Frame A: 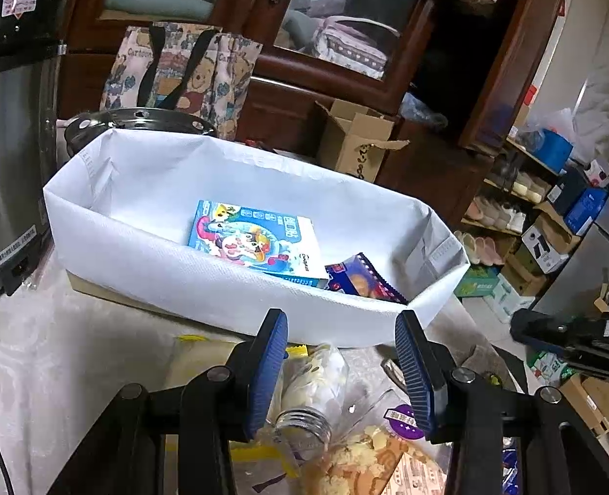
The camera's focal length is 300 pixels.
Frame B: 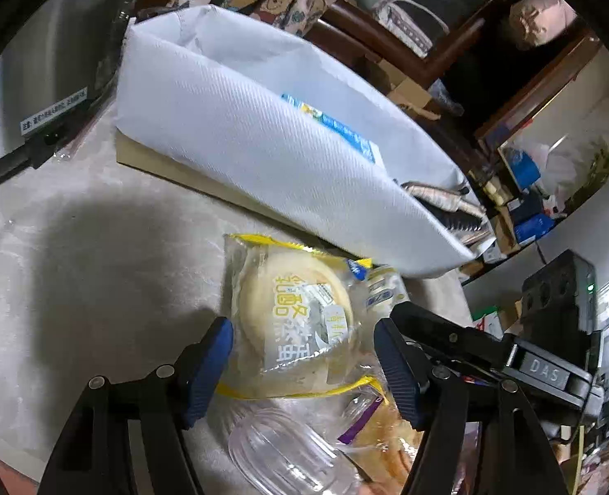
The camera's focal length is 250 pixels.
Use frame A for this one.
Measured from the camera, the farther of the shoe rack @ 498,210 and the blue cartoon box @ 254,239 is the shoe rack.
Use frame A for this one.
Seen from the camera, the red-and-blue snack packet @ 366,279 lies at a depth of 29.7 centimeters.
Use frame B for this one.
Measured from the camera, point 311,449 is 11.2 centimeters away.
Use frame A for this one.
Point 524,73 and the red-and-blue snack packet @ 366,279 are 75.7 centimeters apart.
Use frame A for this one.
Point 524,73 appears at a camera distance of 54.8 centimeters.
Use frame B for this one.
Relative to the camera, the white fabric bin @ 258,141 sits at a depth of 10.7 centimeters.
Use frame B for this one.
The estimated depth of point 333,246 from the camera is 18.8 centimeters.
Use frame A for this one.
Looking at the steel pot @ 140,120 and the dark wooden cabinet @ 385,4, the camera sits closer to the steel pot.
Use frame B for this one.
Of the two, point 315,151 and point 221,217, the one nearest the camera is point 315,151.
